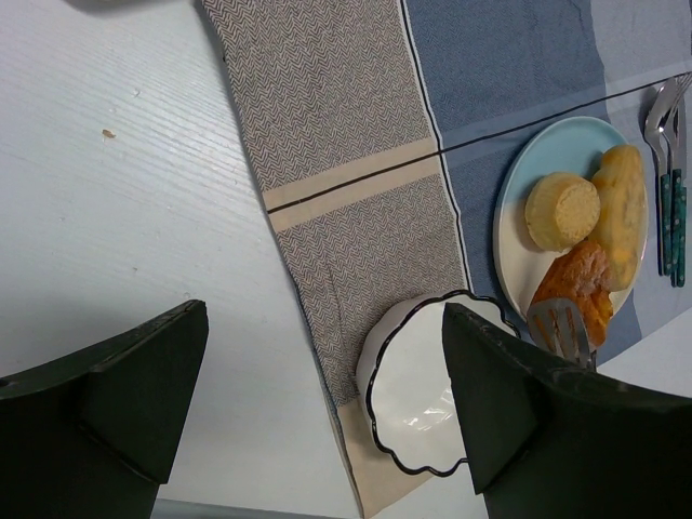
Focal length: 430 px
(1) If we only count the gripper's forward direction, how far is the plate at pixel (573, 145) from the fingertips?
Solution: 25.2 centimeters
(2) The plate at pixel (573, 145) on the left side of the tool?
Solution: no
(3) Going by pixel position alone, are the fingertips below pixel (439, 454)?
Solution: no
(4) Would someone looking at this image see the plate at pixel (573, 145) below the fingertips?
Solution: no
